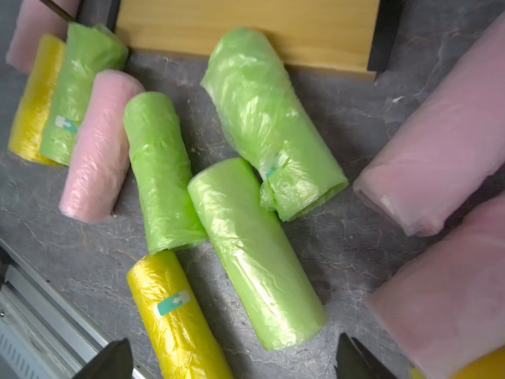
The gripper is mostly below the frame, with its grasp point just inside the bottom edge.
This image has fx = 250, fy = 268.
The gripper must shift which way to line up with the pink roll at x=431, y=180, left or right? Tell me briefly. Right, that's it.
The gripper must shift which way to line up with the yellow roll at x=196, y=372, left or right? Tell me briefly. Left, that's it.
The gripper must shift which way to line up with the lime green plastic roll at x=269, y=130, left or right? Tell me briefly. Right, that's it.
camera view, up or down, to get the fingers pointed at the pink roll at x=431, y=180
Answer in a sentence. It's up.
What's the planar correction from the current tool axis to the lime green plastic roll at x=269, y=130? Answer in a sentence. Go 1.1 in to the right and 2.3 in up.
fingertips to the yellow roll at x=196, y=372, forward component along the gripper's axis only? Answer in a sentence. I'd say 2.5 in.
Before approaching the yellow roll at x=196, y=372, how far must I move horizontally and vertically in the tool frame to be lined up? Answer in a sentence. The alignment correction needed for the yellow roll at x=196, y=372 in the end effector's frame is 1.1 in to the left and 3.9 in down.
